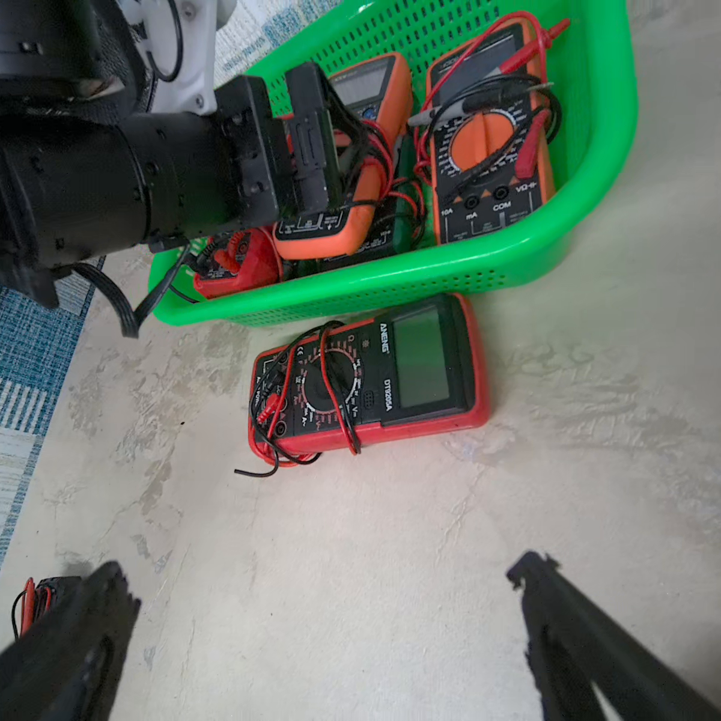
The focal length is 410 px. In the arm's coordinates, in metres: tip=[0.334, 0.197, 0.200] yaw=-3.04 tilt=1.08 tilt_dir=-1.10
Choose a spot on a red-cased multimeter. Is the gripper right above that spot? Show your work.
Red-cased multimeter: pixel (404, 362)
Going straight down, the gripper lands at: (508, 595)
Error right in the picture ≈ -0.032 m
Error up in the picture ≈ 0.131 m
Picture right, in the arm's axes = (cos(yaw), sin(yaw)) = (cos(-3.04), sin(-3.04)) = (-0.995, -0.101)
Picture up, in the arm's axes = (-sin(yaw), cos(yaw)) = (0.101, -0.995)
Move = error right × picture right + error up × picture up = -0.032 × (-0.995, -0.101) + 0.131 × (0.101, -0.995) = (0.045, -0.127) m
Goal = tip + move = (0.334, 0.197) + (0.045, -0.127) = (0.379, 0.070) m
Length of the move = √(0.045² + (-0.127)²) = 0.135 m
Lined up (within 0.02 m)? 0.135 ≥ 0.02, so no
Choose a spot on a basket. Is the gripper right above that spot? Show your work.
Basket: pixel (368, 28)
Going straight down, the gripper lands at: (508, 595)
Error right in the picture ≈ -0.012 m
Error up in the picture ≈ 0.409 m
Picture right, in the arm's axes = (cos(yaw), sin(yaw)) = (cos(-3.04), sin(-3.04)) = (-0.995, -0.101)
Picture up, in the arm's axes = (-sin(yaw), cos(yaw)) = (0.101, -0.995)
Move = error right × picture right + error up × picture up = -0.012 × (-0.995, -0.101) + 0.409 × (0.101, -0.995) = (0.053, -0.406) m
Goal = tip + move = (0.334, 0.197) + (0.053, -0.406) = (0.387, -0.209) m
Length of the move = √(0.053² + (-0.406)²) = 0.409 m
Lined up (within 0.02 m)? 0.409 ≥ 0.02, so no
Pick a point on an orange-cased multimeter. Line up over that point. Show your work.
Orange-cased multimeter: pixel (372, 86)
Going straight down, the gripper lands at: (508, 595)
Error right in the picture ≈ -0.014 m
Error up in the picture ≈ 0.334 m
Picture right, in the arm's axes = (cos(yaw), sin(yaw)) = (cos(-3.04), sin(-3.04)) = (-0.995, -0.101)
Picture up, in the arm's axes = (-sin(yaw), cos(yaw)) = (0.101, -0.995)
Move = error right × picture right + error up × picture up = -0.014 × (-0.995, -0.101) + 0.334 × (0.101, -0.995) = (0.048, -0.331) m
Goal = tip + move = (0.334, 0.197) + (0.048, -0.331) = (0.382, -0.134) m
Length of the move = √(0.048² + (-0.331)²) = 0.334 m
Already lined up (within 0.02 m)? 0.334 ≥ 0.02, so no
